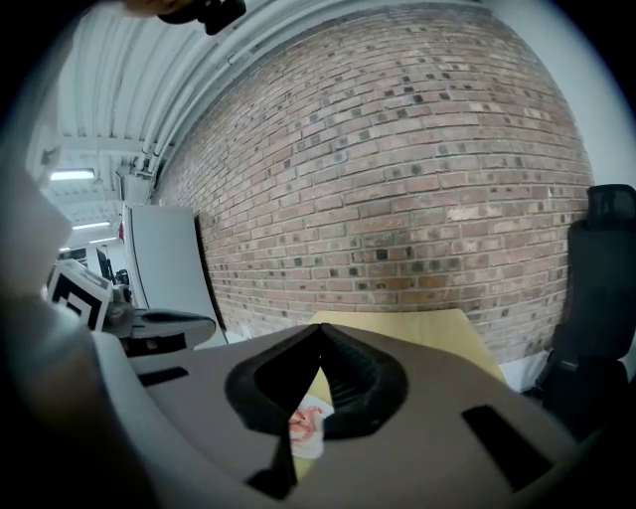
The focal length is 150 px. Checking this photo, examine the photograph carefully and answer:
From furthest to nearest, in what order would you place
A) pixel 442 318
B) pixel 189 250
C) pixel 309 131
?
pixel 189 250 > pixel 309 131 > pixel 442 318

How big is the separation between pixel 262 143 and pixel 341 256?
743mm

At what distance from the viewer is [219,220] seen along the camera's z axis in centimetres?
96.1

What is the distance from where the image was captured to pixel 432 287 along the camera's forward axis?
478 millimetres

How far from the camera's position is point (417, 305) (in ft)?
1.671

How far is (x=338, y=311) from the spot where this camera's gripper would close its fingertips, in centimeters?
60.7

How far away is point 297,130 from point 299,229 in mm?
484

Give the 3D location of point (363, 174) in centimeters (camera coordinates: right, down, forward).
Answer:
(16.8, -28.6, 52.6)

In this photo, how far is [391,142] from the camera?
0.460m

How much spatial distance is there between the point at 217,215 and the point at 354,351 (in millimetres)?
1224

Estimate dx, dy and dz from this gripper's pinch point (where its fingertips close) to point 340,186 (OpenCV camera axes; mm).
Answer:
(92, -305, 466)

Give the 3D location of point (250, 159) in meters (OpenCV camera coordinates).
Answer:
(-0.398, -0.523, 0.753)

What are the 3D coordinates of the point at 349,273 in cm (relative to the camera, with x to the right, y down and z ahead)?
(12.6, 10.4, 61.4)

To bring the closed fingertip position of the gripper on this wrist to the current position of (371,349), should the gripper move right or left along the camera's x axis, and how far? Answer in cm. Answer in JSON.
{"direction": "right", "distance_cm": 3.4}

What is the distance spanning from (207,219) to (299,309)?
3.368 ft

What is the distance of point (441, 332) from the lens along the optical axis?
1.156 ft

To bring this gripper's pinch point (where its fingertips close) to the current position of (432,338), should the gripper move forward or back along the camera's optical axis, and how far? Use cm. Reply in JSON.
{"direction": "forward", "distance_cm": 23.8}

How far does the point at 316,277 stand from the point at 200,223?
1.181 meters

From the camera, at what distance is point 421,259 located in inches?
19.15

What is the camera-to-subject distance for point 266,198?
739mm

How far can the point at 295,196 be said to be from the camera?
2.180 feet

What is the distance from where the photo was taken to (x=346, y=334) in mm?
87

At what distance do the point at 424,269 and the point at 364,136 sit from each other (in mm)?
563

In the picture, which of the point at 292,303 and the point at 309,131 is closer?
the point at 309,131

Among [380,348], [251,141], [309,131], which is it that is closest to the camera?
[380,348]

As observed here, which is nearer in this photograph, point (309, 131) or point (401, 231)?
point (401, 231)

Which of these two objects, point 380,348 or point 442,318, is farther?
point 442,318
